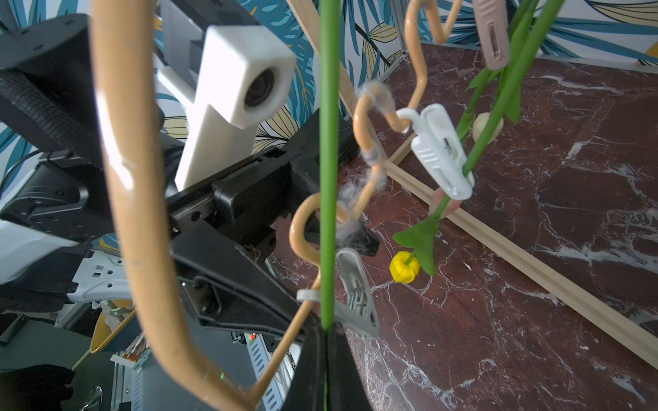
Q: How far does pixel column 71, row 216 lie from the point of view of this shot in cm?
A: About 17.2cm from the camera.
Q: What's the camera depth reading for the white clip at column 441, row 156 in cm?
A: It's roughly 12.6cm from the lens.
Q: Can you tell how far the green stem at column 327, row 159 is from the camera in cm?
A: Around 6.7cm.
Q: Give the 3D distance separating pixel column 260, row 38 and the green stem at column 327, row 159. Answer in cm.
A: ~6.2cm
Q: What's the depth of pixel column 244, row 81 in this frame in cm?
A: Somewhere near 8.9cm.
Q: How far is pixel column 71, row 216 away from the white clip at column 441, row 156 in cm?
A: Close to 25.8cm.
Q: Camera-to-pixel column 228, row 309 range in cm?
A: 13.6cm or so.
